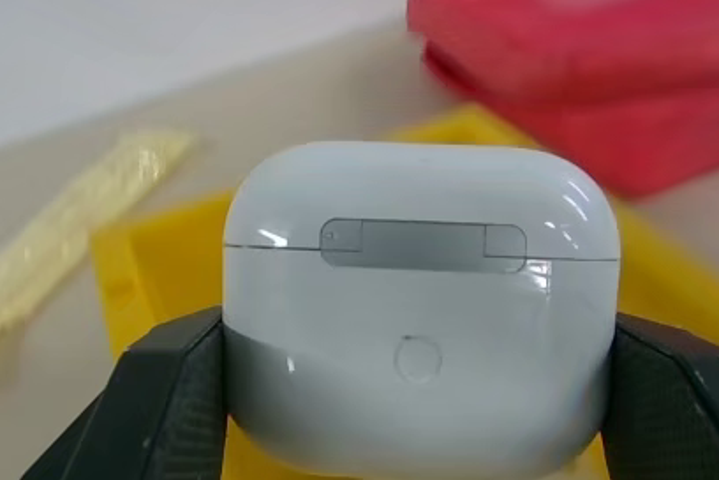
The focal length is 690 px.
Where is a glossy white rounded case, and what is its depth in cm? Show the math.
Location: (420, 311)
Edge pixels: (222, 304), (614, 321)
Size in pixels = sqrt((614 - 222)^2 + (321 - 304)^2) = 392 px
Real size ≈ 5.1 cm
Depth = focal length * real size / size in pixels = 690 * 5.1 / 392 = 9.0 cm
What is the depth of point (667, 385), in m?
0.077
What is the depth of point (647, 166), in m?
0.287
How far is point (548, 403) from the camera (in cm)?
8.7
